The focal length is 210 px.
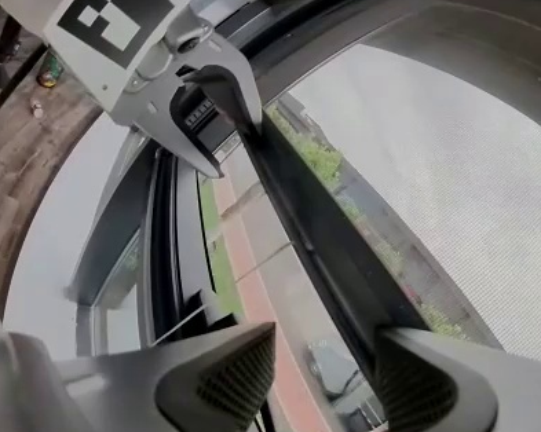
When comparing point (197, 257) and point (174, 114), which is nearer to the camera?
point (174, 114)

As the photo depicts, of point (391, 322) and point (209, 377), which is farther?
point (391, 322)

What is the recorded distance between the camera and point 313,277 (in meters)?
0.126

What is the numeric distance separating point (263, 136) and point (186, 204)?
232mm

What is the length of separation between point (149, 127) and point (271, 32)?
0.372 metres

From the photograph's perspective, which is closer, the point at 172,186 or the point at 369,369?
the point at 369,369

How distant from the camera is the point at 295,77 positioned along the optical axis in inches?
15.00

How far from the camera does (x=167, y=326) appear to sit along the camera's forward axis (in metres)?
0.229

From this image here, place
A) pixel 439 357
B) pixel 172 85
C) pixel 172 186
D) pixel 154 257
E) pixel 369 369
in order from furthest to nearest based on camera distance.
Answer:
pixel 172 186, pixel 154 257, pixel 172 85, pixel 369 369, pixel 439 357

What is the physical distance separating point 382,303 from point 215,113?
0.447 metres

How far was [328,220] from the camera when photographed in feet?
0.431

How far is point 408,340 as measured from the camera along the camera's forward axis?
0.226ft

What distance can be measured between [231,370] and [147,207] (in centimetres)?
35.8

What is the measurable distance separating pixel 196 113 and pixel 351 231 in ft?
1.418

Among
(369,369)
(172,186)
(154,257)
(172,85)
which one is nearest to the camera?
(369,369)

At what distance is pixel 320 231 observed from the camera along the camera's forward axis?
0.438 feet

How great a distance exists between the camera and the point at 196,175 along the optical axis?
0.471m

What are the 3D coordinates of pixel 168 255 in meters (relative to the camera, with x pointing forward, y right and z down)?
(0.292, -0.146, 0.054)

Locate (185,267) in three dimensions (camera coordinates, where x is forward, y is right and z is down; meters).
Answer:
(0.290, -0.122, 0.071)

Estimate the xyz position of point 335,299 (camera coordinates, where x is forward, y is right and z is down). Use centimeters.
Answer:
(11.6, 3.8, 5.1)

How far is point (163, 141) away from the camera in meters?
0.161

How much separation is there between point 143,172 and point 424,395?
614 mm

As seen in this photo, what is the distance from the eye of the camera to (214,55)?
0.151m
